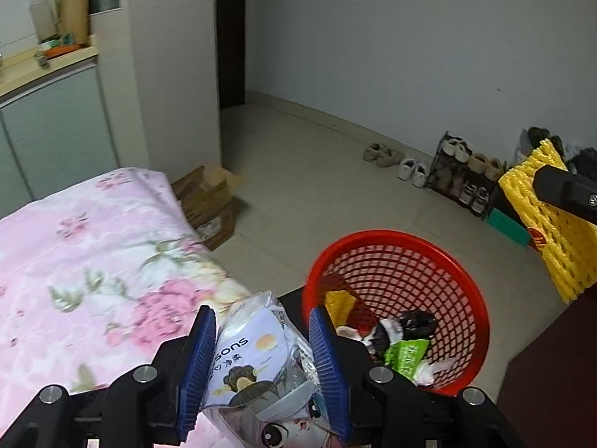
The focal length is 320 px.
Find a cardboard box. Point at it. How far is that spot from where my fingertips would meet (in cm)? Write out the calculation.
Where the fingertips would meet: at (258, 320), depth ~ 13.1 cm
Cardboard box: at (204, 194), depth ~ 109.9 cm
Ahead = object depth - fingertip depth = 109.9 - 13.1 = 96.8 cm
Right of the fingertips ~ -19.3 cm
Down from the fingertips ~ -18.5 cm
Total distance = sqrt(ahead**2 + right**2 + down**2) = sqrt(96.8**2 + (-19.3)**2 + (-18.5)**2) = 100.4 cm
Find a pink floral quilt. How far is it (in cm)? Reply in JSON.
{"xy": [69, 294], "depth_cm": 26.5}
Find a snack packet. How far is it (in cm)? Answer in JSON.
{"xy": [264, 401], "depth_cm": 8.5}
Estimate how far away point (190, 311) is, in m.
0.26
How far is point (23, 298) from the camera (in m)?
0.26
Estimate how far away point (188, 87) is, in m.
0.96
